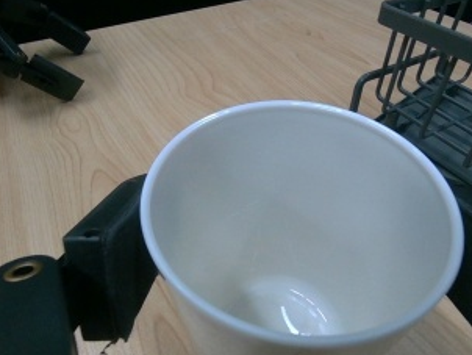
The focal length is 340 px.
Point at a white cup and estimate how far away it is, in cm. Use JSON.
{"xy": [302, 221], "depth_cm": 12.1}
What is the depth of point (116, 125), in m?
0.268
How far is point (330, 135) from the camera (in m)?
0.096
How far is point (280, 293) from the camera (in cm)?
14.0
